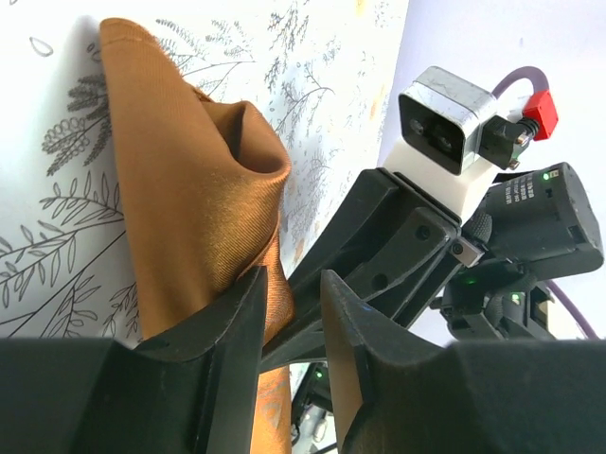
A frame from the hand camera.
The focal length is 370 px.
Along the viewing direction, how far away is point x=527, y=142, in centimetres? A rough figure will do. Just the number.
17
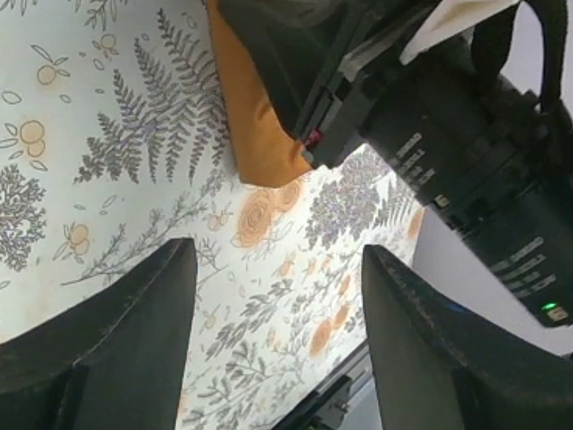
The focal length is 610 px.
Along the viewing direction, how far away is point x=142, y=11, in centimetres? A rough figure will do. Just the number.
27
